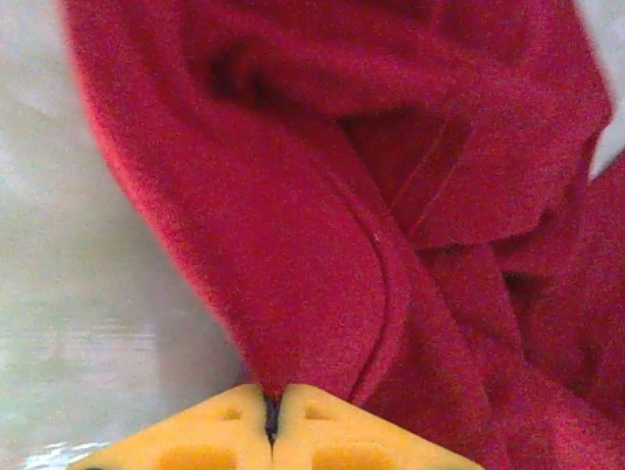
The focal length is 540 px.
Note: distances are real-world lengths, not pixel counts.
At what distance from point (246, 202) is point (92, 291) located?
0.063 m

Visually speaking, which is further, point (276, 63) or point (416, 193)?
point (416, 193)

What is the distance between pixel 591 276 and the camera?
256 mm

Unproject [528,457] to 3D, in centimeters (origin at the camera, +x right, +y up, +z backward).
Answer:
(7.4, -7.6, -19.4)

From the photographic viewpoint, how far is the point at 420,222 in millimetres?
179

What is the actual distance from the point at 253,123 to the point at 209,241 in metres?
0.043

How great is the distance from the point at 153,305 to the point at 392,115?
9.9 centimetres

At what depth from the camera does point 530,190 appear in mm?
193

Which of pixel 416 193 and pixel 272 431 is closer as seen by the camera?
pixel 272 431

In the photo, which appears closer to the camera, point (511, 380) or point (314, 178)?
point (314, 178)

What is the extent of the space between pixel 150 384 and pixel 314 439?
0.384 ft

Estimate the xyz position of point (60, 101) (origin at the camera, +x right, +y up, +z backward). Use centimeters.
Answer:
(-7.3, 3.8, -14.8)

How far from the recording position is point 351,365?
0.142 metres

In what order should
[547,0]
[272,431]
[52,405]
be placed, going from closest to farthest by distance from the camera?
[272,431] → [52,405] → [547,0]

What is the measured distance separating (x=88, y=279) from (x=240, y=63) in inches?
3.15

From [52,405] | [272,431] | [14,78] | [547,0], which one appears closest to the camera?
[272,431]

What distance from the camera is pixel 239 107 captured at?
152mm

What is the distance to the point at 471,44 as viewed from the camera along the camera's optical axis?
17.8 centimetres

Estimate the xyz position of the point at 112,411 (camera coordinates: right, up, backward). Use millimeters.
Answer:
(-65, -57, -170)

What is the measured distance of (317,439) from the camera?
7.3 cm

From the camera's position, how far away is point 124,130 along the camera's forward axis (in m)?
0.126

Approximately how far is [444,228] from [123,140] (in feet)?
0.355

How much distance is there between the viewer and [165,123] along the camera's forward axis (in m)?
0.131
